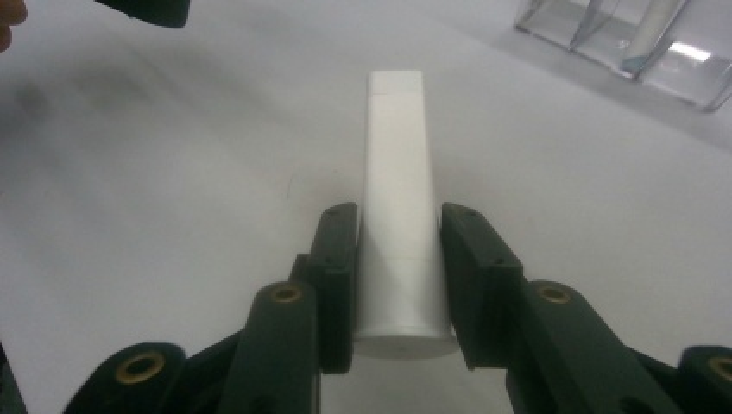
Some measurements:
What's the depth of pixel <347, 78> in this frame, in centimeters? 22.4 cm
Camera-to-pixel <372, 288> range, in centimeters? 7.3 cm
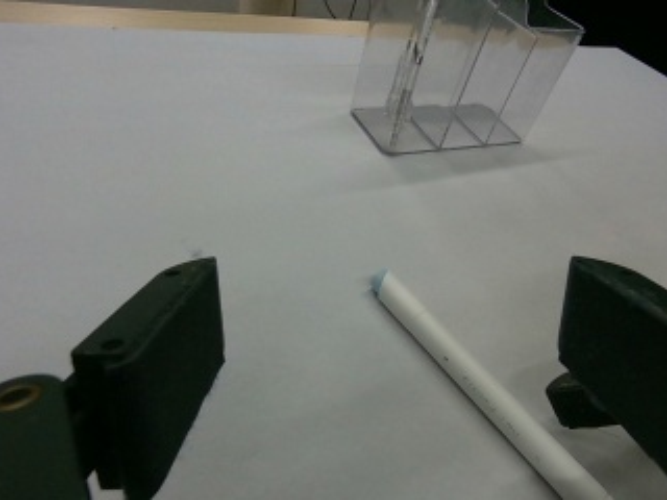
What's the depth of the pen at <478, 384> in this frame, in centimeters? 17.2 cm
Camera-to-pixel <278, 215> range, in centimeters? 23.3 cm
